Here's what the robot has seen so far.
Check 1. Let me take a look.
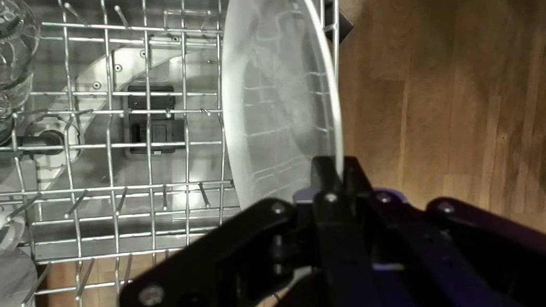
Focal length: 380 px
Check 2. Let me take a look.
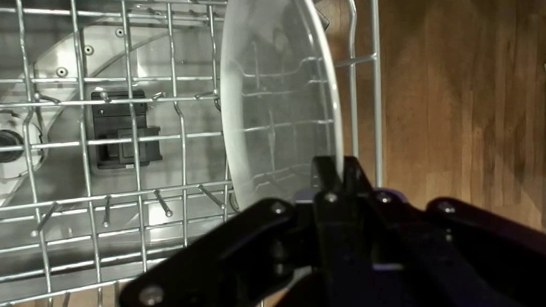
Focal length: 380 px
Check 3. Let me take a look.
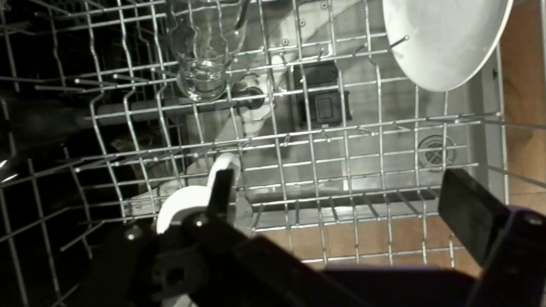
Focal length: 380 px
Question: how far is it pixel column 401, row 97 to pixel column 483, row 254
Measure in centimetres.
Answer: Roughly 34.4 cm.

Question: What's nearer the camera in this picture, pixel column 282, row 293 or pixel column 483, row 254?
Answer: That would be pixel column 282, row 293.

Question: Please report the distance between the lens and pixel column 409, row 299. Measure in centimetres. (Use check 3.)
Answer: Roughly 8.6 cm.

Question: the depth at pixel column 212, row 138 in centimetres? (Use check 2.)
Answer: The camera is 38.0 cm from pixel column 212, row 138.

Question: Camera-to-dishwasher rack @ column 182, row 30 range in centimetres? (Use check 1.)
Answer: Around 42.7 cm.

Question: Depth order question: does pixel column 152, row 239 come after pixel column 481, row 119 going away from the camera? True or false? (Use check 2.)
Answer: false

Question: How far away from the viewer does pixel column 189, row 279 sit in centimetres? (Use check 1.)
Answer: That's 9.0 cm.

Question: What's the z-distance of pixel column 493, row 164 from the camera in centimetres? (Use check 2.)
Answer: Around 127.9 cm.

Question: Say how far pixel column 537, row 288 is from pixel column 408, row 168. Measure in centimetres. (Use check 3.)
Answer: Roughly 39.7 cm.

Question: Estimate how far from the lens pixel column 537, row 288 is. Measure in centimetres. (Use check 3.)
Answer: Approximately 8.1 cm.

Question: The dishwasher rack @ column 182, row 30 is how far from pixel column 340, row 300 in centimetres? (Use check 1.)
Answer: Just about 40.7 cm.

